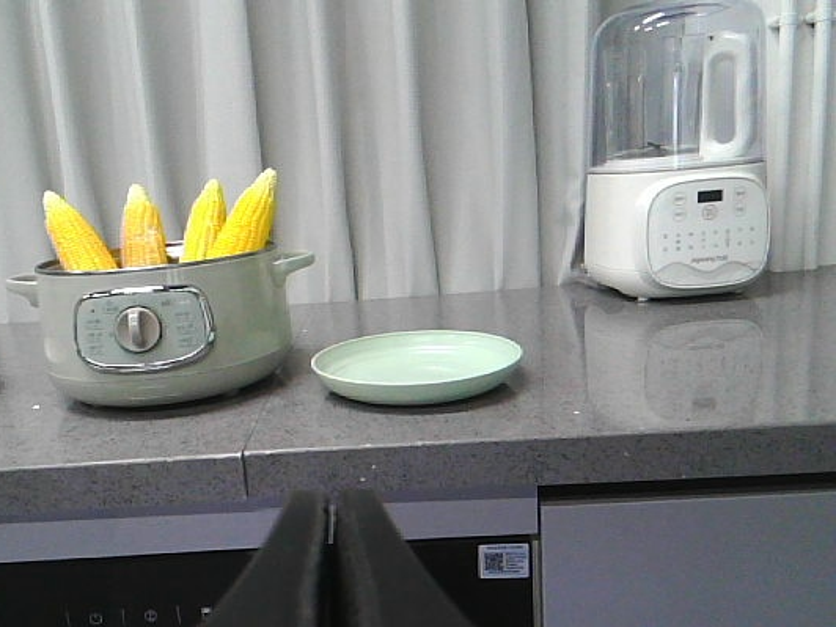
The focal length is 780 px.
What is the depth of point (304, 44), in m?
1.152
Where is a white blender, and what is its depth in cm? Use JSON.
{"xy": [678, 150], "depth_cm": 101.8}
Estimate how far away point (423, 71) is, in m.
1.152
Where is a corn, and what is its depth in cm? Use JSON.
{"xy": [139, 231], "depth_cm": 85.5}
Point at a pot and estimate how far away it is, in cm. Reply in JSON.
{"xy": [153, 329], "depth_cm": 67.9}
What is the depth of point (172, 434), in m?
0.670
